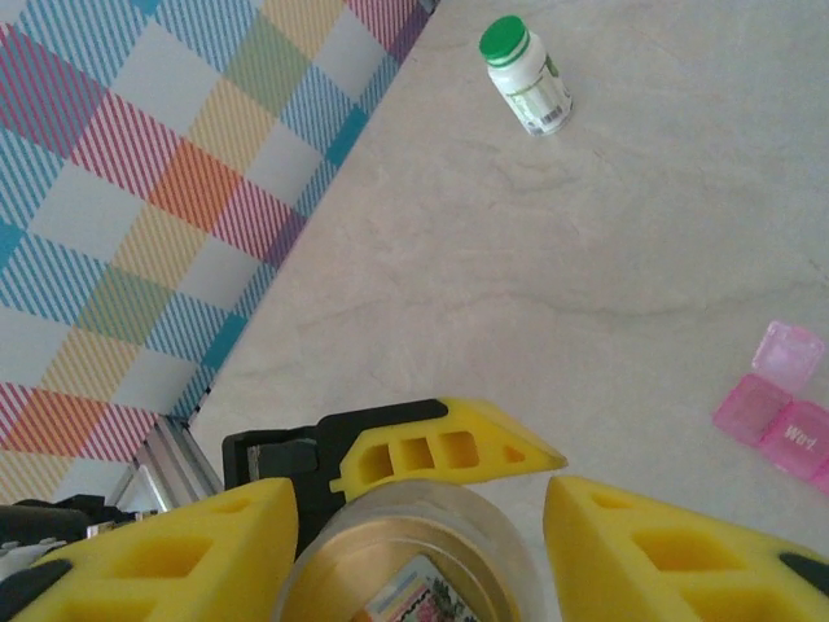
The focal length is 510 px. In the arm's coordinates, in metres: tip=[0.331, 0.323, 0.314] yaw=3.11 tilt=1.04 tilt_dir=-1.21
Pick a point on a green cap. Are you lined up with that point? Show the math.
Green cap: pixel (503, 39)
Where the gripper would land if it went straight down: (416, 504)
Gap right in the picture ≈ -0.032 m (as if seen from straight overhead; perspective puts the point's pixel right of the landing spot)
Gap up in the picture ≈ 0.373 m
Picture right, in the arm's axes = (cos(yaw), sin(yaw)) = (cos(3.11), sin(3.11)) = (-1.000, 0.032)
Picture up, in the arm's axes = (-sin(yaw), cos(yaw)) = (-0.032, -1.000)
Move = gap right × picture right + gap up × picture up = -0.032 × (-1.000, 0.032) + 0.373 × (-0.032, -1.000) = (0.020, -0.374) m
Goal = tip + move = (0.331, 0.323) + (0.020, -0.374) = (0.351, -0.051) m
Distance to move = √(0.020² + (-0.374)²) = 0.375 m
Lined up (within 0.02 m)? 0.375 ≥ 0.02, so no
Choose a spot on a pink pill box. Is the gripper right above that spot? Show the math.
Pink pill box: pixel (784, 415)
Where the gripper would land if it went straight down: (416, 504)
Gap right in the picture ≈ 0.073 m
Gap up in the picture ≈ 0.066 m
Picture right, in the arm's axes = (cos(yaw), sin(yaw)) = (cos(3.11), sin(3.11)) = (-1.000, 0.032)
Picture up, in the arm's axes = (-sin(yaw), cos(yaw)) = (-0.032, -1.000)
Move = gap right × picture right + gap up × picture up = 0.073 × (-1.000, 0.032) + 0.066 × (-0.032, -1.000) = (-0.075, -0.064) m
Goal = tip + move = (0.331, 0.323) + (-0.075, -0.064) = (0.256, 0.259) m
Distance to move = √((-0.075)² + (-0.064)²) = 0.099 m
Lined up (within 0.02 m)? 0.099 ≥ 0.02, so no
